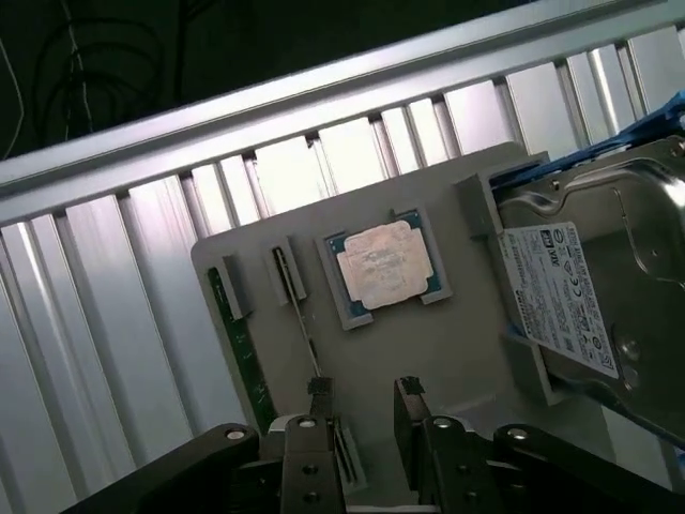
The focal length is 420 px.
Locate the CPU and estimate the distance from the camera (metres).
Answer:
[380,267], 0.233 metres

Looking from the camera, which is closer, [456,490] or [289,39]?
[456,490]

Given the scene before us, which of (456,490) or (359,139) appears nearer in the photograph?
(456,490)

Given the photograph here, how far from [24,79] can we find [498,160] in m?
1.249

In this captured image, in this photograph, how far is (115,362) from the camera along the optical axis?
252mm

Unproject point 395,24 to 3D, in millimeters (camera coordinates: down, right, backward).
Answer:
(-591, 134, -1038)

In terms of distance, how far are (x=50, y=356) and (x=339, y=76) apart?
0.241 metres

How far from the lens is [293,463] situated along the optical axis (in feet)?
0.286

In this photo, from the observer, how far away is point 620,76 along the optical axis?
0.836 feet

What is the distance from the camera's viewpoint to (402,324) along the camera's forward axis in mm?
248

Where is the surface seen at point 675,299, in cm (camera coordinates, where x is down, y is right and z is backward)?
(1.0, 9.4, -11.7)

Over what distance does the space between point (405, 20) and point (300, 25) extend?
0.854ft

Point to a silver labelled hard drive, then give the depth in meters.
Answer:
(568, 300), 0.172 meters

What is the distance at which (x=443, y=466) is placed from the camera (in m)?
0.086

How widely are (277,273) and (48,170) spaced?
154 mm

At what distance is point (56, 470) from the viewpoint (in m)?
0.252

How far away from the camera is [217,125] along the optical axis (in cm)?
25.0

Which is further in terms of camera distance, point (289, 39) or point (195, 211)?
point (289, 39)

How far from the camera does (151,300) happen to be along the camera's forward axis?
0.252 metres
